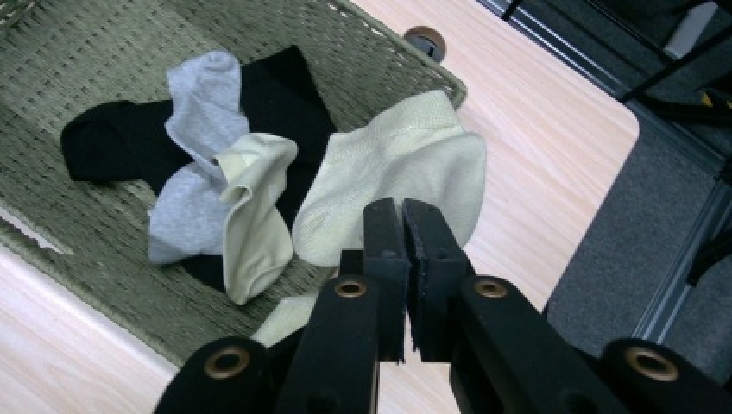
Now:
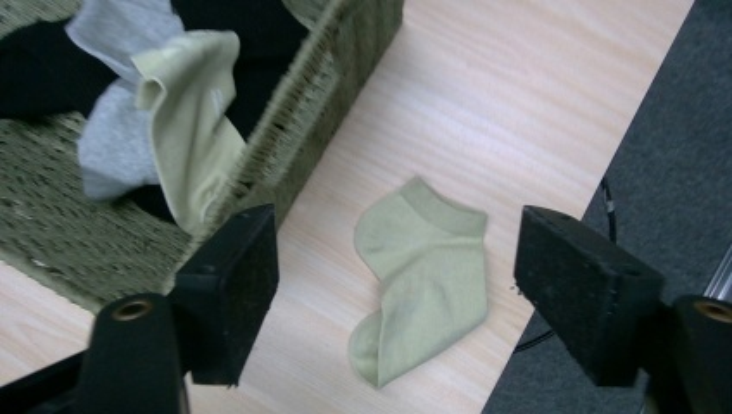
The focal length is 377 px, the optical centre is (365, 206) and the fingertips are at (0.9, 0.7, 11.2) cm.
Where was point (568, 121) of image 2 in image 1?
[533, 242]
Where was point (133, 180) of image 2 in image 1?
[192, 250]
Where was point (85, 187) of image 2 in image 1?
[149, 251]
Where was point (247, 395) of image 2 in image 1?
out of view
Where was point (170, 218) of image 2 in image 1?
[219, 286]
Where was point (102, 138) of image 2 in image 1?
[173, 214]
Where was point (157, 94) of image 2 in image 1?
[243, 195]
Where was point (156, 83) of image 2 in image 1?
[245, 189]
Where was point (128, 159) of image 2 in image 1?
[192, 233]
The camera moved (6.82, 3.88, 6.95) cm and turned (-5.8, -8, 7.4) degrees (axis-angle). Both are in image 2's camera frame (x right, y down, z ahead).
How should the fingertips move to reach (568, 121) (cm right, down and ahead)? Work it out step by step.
Match in image 1: (533, 242)
Lens distortion: small
With the camera's turn undone = (533, 242) rotated by (5.8, 8, -7.4) degrees = (601, 178)
Disparity in y = 178 - 121 = 57 px
Pixels from centre = 178 - 206 = -28 px
Depth = (focal length · move down - pixels from centre · move ahead) / disparity = (377 · 3.88 - (-28) · 6.95) / 57 = (1462.76 - (-194.6)) / 57 = 1657.36 / 57 = 29.1 cm
Right of the camera ≈ 15.9 cm
Down from the camera ≈ -6.6 cm
Offset = (right, down, depth) - fingertips = (15.9, -6.6, 29.1) - (0.9, 0.7, 11.2) = (15.0, -7.3, 17.9) cm
Between the fingers? no
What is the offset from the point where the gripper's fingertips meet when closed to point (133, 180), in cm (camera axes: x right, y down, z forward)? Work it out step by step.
Match in image 1: (192, 250)
Lens distortion: small
With the camera's turn undone = (192, 250) rotated by (5.8, 8, -7.4) degrees = (258, 228)
Disparity in x = 258 - 133 = 125 px
Pixels from centre = 258 - 365 = -107 px
Depth = (focal length · move right - pixels from centre · move ahead) / disparity = (377 · 6.82 - (-107) · 6.95) / 125 = (2571.14 - (-743.65)) / 125 = 3314.79 / 125 = 26.5 cm
Right of the camera = (x - centre x) · depth / focal length = (133 - 365) · 26.5 / 377 = -16.3 cm
Down from the camera = (y - centre y) · depth / focal length = (180 - 206) · 26.5 / 377 = -1.8 cm
Offset = (right, down, depth) - fingertips = (-16.3, -1.8, 26.5) - (0.9, 0.7, 11.2) = (-17.2, -2.5, 15.3) cm
Between the fingers? no
